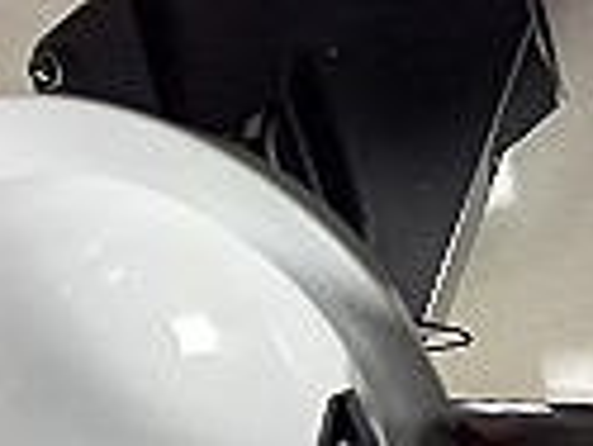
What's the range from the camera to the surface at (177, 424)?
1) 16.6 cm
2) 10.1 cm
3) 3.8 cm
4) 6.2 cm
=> 1
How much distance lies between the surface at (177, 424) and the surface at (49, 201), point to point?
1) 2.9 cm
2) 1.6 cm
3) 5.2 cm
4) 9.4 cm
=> 4
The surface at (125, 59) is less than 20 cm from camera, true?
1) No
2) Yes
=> 1
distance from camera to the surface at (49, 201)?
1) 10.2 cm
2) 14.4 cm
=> 2
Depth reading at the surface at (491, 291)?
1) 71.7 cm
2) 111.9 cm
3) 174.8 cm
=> 1
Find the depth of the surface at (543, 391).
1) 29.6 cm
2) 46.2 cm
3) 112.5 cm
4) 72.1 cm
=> 4
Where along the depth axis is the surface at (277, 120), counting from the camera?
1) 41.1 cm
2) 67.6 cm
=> 1
